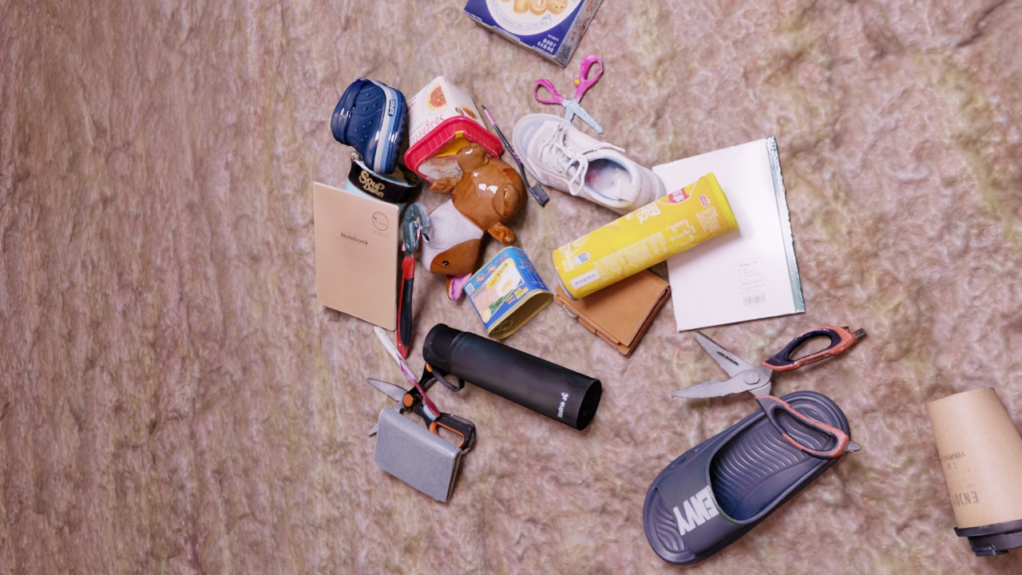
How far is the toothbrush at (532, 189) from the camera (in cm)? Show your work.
Edge pixels: (480, 106), (547, 202)
Real span across the line of sight ≈ 16.5 cm
Span in the image = √((547 − 480)² + (202 − 106)²) = 117 px
Focal length ≈ 730 px
Depth = focal length × real span ÷ span in the image = 730 × 16.5 ÷ 117 = 102.9 cm
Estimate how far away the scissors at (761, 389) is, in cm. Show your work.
Edge pixels: (694, 334), (866, 334)
Real span across the line of sight ≈ 18.8 cm
Span in the image = 866 − 694 = 172 px
Depth = focal length × real span ÷ span in the image = 730 × 18.8 ÷ 172 = 79.8 cm
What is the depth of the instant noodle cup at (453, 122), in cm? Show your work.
Edge pixels: (438, 76), (497, 157)
Real span across the line of sight ≈ 14.3 cm
Span in the image = √((497 − 438)² + (157 − 76)²) = 100 px
Depth = focal length × real span ÷ span in the image = 730 × 14.3 ÷ 100 = 104.4 cm
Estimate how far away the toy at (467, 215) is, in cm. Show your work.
Edge pixels: (513, 168), (424, 268)
Real span across the line of sight ≈ 18.5 cm
Span in the image = √((513 − 424)² + (268 − 168)²) = 134 px
Depth = focal length × real span ÷ span in the image = 730 × 18.5 ÷ 134 = 100.8 cm
